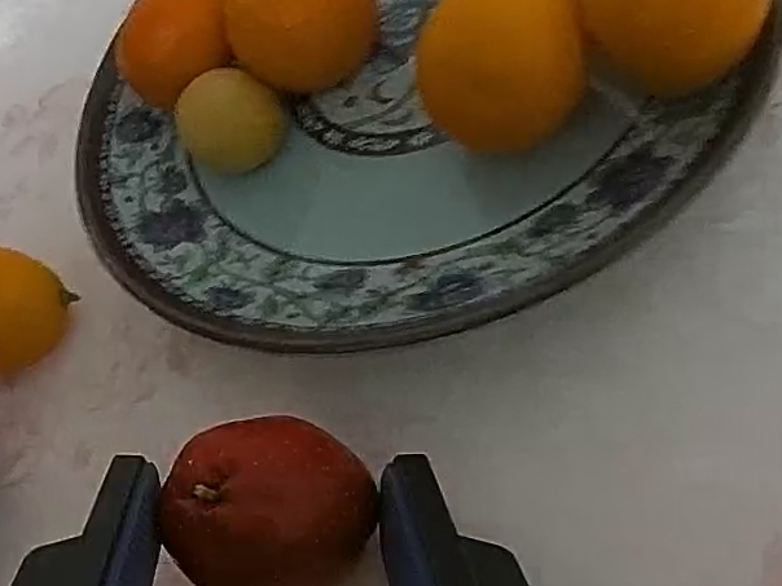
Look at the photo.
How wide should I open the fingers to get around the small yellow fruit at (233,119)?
approx. 1.0 inches
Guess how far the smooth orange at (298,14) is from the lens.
approx. 6.6 inches
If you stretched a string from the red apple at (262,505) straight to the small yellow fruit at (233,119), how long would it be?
approx. 3.8 inches
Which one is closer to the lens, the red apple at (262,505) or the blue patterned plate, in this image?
the red apple
